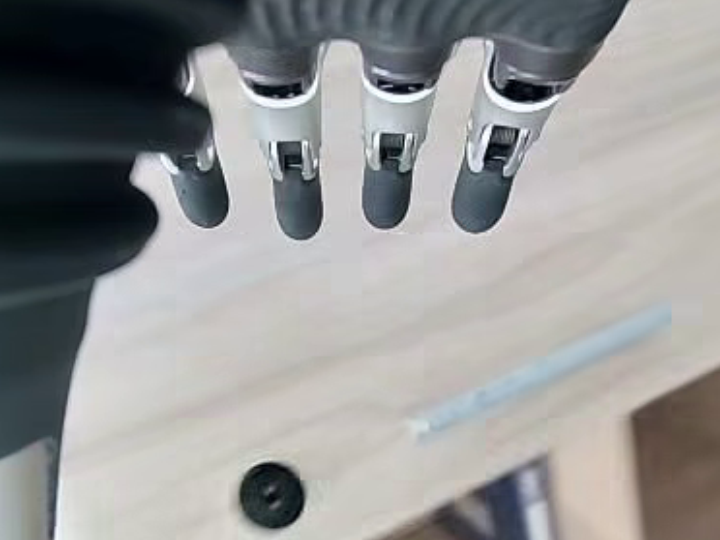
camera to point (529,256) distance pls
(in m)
0.469 meters
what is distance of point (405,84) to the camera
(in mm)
150 millimeters
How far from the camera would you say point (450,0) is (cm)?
9.1 centimeters
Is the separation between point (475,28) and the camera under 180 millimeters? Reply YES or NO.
YES
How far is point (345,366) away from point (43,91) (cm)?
37.1 centimeters
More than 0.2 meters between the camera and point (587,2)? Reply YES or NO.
NO
